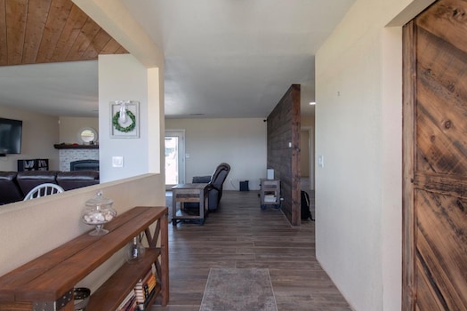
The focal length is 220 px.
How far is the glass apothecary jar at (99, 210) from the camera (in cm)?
125.0
